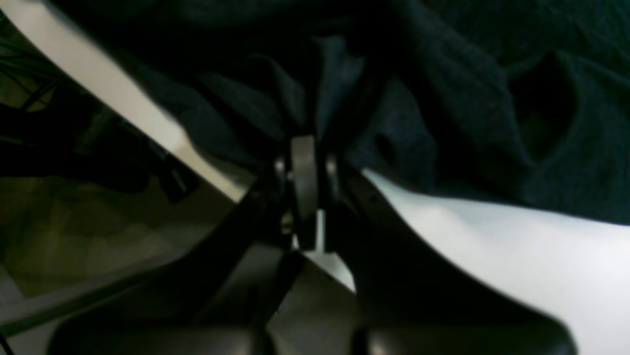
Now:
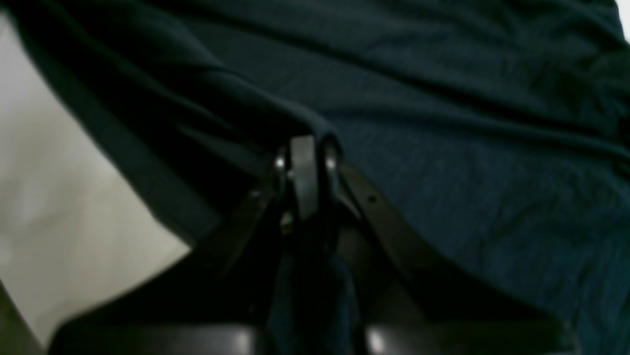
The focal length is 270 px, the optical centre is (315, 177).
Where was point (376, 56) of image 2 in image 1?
out of view
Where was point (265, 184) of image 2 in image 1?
on the gripper
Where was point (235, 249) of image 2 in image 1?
on the gripper
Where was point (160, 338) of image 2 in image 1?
on the gripper
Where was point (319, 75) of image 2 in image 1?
out of view
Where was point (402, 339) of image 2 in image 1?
on the gripper
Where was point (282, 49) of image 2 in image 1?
out of view
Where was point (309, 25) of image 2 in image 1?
out of view
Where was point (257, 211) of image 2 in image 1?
on the gripper
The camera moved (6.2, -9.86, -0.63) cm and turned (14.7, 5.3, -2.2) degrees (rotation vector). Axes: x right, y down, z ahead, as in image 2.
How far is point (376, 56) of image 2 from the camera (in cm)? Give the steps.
In image 1: out of view, so can't triangulate
Depth by eye ≈ 18.3 cm
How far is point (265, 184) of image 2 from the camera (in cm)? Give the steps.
In image 1: it moves with the camera, so can't triangulate
Depth by eye ≈ 9.0 cm
